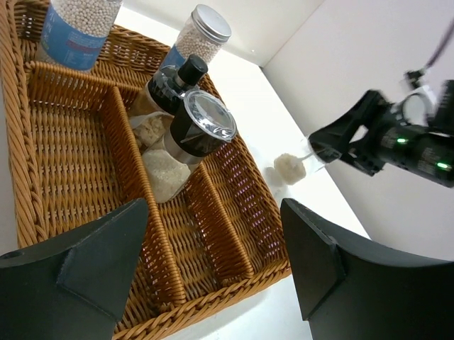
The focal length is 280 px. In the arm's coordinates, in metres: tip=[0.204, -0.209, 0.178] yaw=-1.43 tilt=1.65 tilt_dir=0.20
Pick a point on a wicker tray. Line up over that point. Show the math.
Wicker tray: pixel (213, 251)
Spot straight below the gripper: (106, 296)
Offset right in the image ≈ 0.102 m
Offset up in the image ≈ 0.073 m
Image right, in the arm's axes = (cos(yaw), sin(yaw)) = (cos(-1.43), sin(-1.43)) = (0.140, -0.990)
Image up, in the arm's axes = (-sin(yaw), cos(yaw)) = (0.990, 0.140)
Move = offset right * image right + offset up * image up = 0.102 * (0.140, -0.990) + 0.073 * (0.990, 0.140) = (0.087, -0.091) m
New position = tip + move = (0.204, -0.209) + (0.087, -0.091) = (0.291, -0.300) m
Length of the move = sqrt(0.087^2 + (-0.091)^2) = 0.126 m
Lined up already (within 0.02 m)? 0.126 >= 0.02, so no
